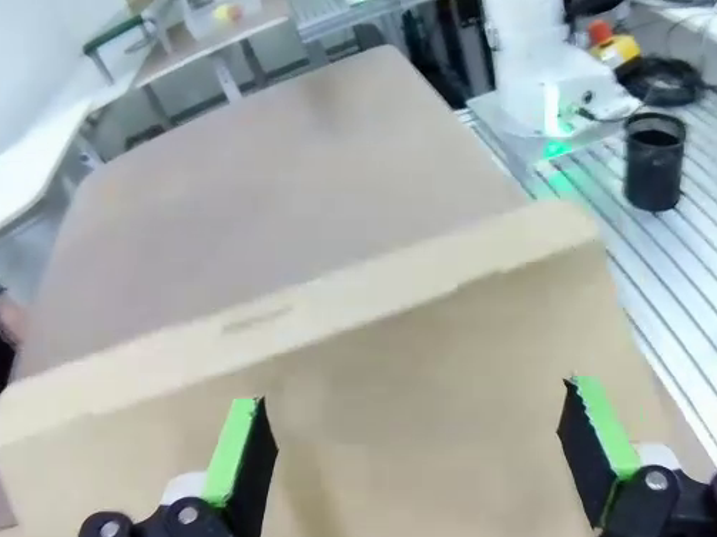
Q: Is the surface at <654, 355> less than 900 mm out from the lens?
A: yes
Q: quick q: the surface at <318, 106> farther from cam than the surface at <153, 365>?
A: yes
Q: Guess how far the surface at <133, 241> is from the lens. [millimeters] Just the number.
A: 602
Q: Which is the more distant of the surface at <409, 456> and the surface at <137, 16>?
A: surface at <137, 16>
Q: Estimate the camera's range to the surface at <489, 466>. [millimeters] Just the number.
A: 183
Q: Measure how far the surface at <489, 466> and the surface at <137, 16> are from each other. [millimeters] Just the number.
A: 1729
Q: I'd like to know the distance between the surface at <133, 241> and the surface at <409, 456>. [millimeters] Just the number.
A: 526
